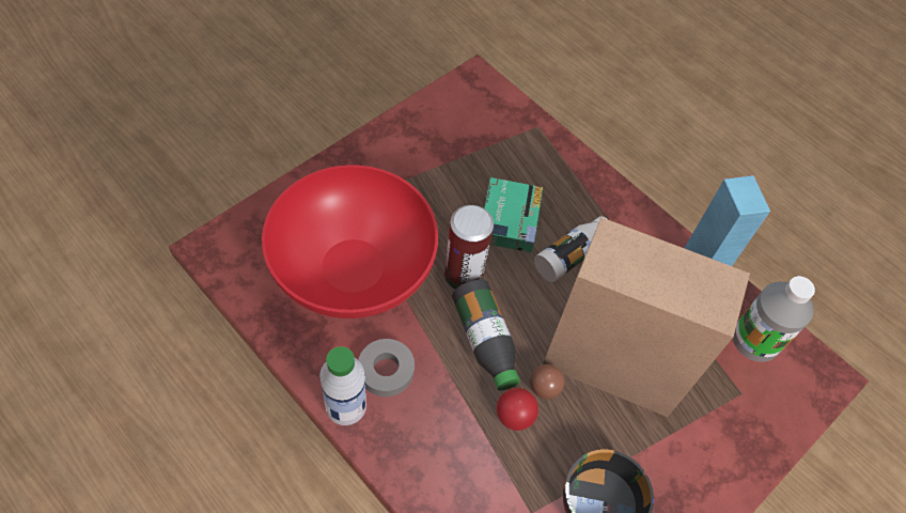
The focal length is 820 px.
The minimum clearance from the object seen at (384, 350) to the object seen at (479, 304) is 74 mm.
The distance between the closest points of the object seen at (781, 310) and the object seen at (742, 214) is 50 mm.
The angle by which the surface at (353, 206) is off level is 40 degrees.
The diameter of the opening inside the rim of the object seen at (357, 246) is 215 mm.
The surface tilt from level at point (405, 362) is 1 degree.
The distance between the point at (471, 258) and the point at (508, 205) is 152 mm.
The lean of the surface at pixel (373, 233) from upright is 62 degrees.
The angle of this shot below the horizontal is 58 degrees.
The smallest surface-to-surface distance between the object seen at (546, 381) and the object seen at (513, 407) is 8 mm.
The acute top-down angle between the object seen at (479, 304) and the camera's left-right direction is 71 degrees.
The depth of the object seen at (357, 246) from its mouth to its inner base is 76 mm.
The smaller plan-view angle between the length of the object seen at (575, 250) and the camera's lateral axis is 39 degrees.
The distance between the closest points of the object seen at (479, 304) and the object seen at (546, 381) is 14 mm.
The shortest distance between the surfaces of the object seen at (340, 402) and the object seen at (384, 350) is 8 mm.
